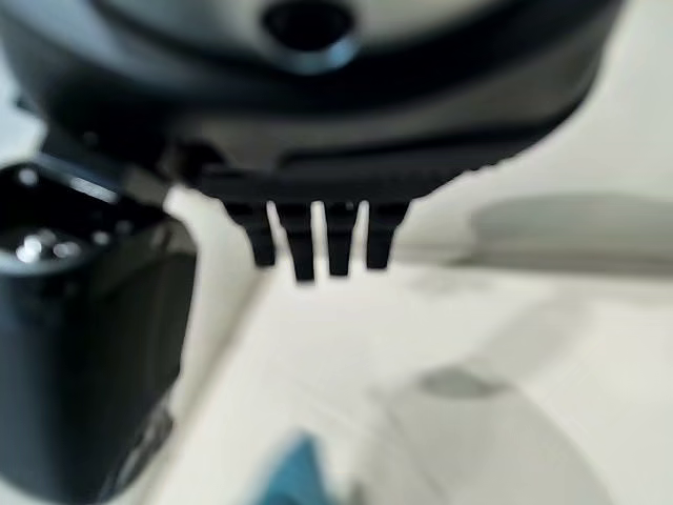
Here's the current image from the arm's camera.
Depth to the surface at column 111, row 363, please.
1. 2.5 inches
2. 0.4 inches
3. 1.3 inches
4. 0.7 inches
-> 1.
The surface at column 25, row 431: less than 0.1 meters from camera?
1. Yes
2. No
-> 1.
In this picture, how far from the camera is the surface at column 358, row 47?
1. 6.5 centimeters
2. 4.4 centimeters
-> 2.
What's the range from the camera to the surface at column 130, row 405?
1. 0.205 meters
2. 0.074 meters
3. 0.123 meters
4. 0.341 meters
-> 2.
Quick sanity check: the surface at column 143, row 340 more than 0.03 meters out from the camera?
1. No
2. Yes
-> 2.
